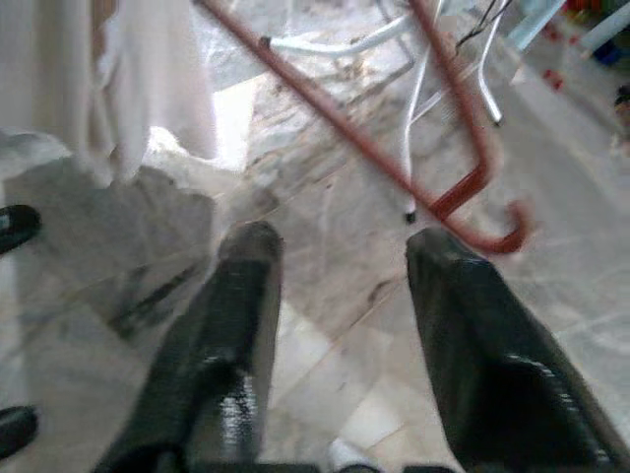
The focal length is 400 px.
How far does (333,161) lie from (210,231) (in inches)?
13.68

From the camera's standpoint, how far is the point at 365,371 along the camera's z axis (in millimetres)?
826

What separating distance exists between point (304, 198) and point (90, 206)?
1.407 ft

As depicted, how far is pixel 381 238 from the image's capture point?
94.4 centimetres

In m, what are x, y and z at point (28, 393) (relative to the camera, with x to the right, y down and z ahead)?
(-0.442, 0.249, 0.623)

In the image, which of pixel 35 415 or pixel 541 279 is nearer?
pixel 35 415

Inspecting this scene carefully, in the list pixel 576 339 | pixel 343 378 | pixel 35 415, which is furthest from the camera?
pixel 576 339

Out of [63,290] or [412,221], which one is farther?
[412,221]

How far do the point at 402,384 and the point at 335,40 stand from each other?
888mm

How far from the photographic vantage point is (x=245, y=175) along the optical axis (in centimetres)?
87.3

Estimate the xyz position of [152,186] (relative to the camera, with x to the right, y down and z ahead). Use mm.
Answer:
(-319, -90, 794)

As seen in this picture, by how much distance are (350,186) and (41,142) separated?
25.24 inches

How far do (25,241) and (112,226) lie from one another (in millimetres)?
137

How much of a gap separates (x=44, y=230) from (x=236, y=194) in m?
0.35

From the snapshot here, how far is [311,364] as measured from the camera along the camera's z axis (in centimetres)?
79.1

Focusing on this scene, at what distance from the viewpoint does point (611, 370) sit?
3.565 ft

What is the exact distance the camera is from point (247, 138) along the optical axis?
2.966 feet

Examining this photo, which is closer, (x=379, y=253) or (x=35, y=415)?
(x=35, y=415)

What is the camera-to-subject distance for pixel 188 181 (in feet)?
2.69

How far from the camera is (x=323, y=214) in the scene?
0.91m

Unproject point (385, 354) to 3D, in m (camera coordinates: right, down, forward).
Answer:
(0.153, 0.259, 0.854)

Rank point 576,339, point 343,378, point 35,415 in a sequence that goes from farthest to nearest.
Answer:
point 576,339
point 343,378
point 35,415

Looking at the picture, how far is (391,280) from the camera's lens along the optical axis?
917mm
